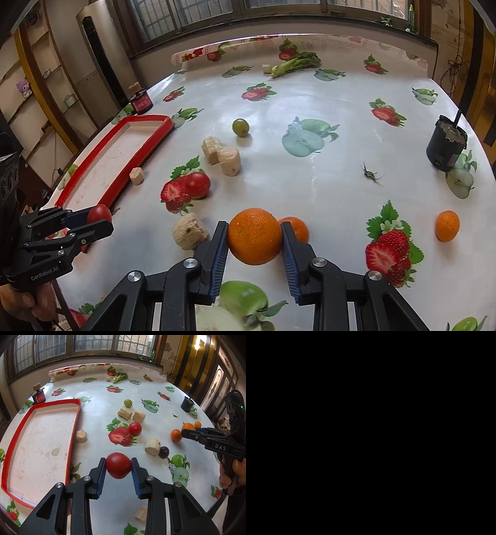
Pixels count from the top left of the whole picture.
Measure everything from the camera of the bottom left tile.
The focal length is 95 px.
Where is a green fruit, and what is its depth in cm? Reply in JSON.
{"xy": [127, 403], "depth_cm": 29.1}
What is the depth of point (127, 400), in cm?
29.2
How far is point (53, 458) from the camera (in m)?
0.164
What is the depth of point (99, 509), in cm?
12.3
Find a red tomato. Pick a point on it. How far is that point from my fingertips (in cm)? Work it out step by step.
Where the fingertips would meet: at (117, 460), depth: about 13.1 cm
Red tomato: at (118, 465), depth: about 10.3 cm
Ahead = object depth - fingertip depth = 10.3 - 13.1 = -2.8 cm
Right of the fingertips: about 0.1 cm
Down from the fingertips: about -0.1 cm
Total distance = sqrt(ahead^2 + right^2 + down^2) = sqrt((-2.8)^2 + 0.1^2 + (-0.1)^2) = 2.8 cm
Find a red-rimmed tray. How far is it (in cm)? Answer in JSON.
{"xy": [72, 433], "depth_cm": 17.9}
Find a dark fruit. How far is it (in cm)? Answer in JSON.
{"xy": [164, 452], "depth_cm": 18.8}
